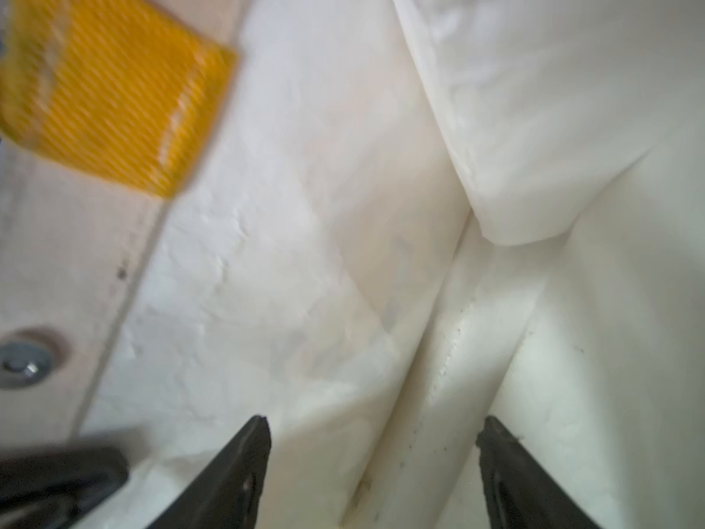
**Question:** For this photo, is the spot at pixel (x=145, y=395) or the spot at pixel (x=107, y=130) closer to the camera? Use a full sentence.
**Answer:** Out of the spot at pixel (x=145, y=395) and the spot at pixel (x=107, y=130), closest to the camera is the spot at pixel (x=107, y=130).

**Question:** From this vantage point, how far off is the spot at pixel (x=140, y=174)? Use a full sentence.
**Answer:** Judging by eye, the spot at pixel (x=140, y=174) is 2.9 in from the camera.

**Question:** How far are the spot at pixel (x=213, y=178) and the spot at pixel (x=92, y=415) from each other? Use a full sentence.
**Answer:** The estimated distance from the spot at pixel (x=92, y=415) to the spot at pixel (x=213, y=178) is 2.6 in.

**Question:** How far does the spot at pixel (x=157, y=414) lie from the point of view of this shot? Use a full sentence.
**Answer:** Looking through the camera, the spot at pixel (x=157, y=414) is about 3.5 in away.

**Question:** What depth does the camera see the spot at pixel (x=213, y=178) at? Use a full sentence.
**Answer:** The distance from the camera to the spot at pixel (x=213, y=178) is 3.3 in.

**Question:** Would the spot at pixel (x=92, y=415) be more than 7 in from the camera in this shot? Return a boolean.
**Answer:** False

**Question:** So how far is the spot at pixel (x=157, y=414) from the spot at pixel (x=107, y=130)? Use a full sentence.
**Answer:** The vector from the spot at pixel (x=157, y=414) to the spot at pixel (x=107, y=130) has a length of 2.8 in.

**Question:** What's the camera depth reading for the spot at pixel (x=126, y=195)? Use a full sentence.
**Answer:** Along the camera's viewing axis, the spot at pixel (x=126, y=195) is 2.9 in out.

